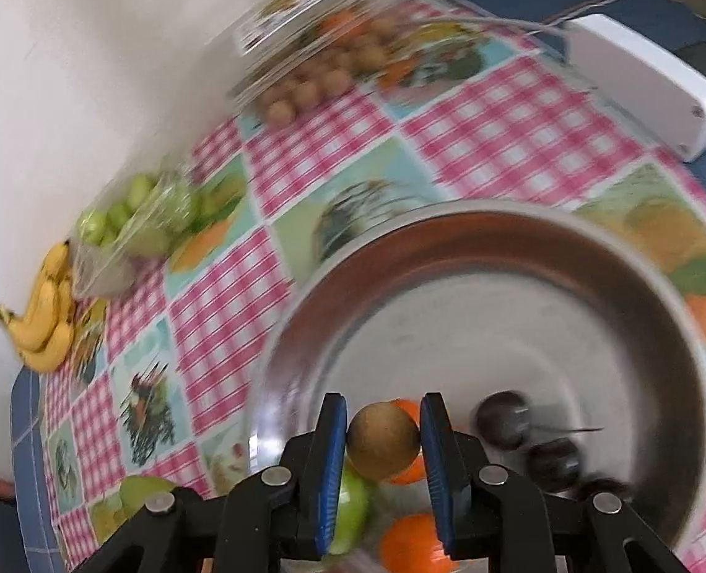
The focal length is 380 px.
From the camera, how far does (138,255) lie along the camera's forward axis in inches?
13.13

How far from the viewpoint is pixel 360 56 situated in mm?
297

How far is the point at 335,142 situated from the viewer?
0.29 m

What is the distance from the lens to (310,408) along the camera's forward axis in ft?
0.70

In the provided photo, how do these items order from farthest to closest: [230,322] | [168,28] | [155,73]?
[155,73]
[168,28]
[230,322]

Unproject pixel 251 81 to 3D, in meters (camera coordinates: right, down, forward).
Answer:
(-0.081, -0.161, 0.260)

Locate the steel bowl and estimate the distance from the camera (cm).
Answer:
(659,315), 12.4 cm

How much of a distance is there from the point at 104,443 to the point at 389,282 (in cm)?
35.3

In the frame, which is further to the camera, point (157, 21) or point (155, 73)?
point (155, 73)

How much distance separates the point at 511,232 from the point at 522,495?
13.8 centimetres

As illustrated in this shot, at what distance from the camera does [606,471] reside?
0.13 metres

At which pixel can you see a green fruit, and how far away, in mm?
(353, 507), 162 mm

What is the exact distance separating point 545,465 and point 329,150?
0.26 meters

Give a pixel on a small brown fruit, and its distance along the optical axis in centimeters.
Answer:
(384, 440), 11.5 centimeters

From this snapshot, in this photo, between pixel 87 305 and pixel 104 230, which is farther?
pixel 87 305

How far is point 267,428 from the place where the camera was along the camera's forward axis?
0.20 meters

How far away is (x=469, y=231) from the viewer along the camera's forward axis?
187 millimetres

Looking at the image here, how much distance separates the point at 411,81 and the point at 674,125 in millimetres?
202

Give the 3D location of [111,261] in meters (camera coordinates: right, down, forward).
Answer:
(-0.233, -0.027, 0.312)

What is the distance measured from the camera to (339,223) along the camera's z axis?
0.847ft
